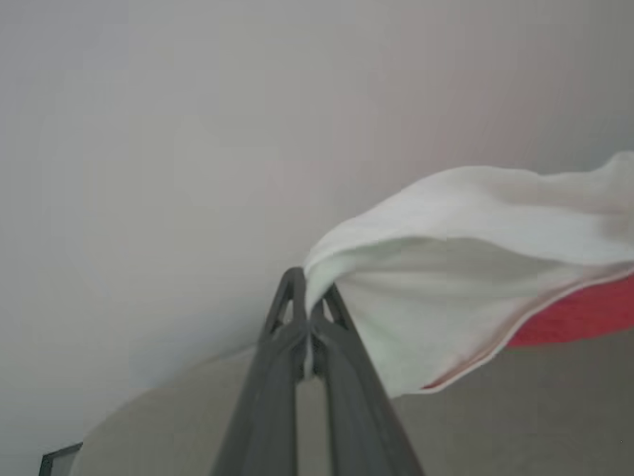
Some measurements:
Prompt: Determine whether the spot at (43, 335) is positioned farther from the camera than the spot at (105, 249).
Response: Yes

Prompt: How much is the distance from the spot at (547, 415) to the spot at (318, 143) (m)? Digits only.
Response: 0.310

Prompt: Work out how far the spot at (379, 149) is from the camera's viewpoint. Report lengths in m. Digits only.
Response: 0.353

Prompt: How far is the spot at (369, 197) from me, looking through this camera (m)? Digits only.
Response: 0.384

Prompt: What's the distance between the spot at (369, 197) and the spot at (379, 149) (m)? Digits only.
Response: 0.055

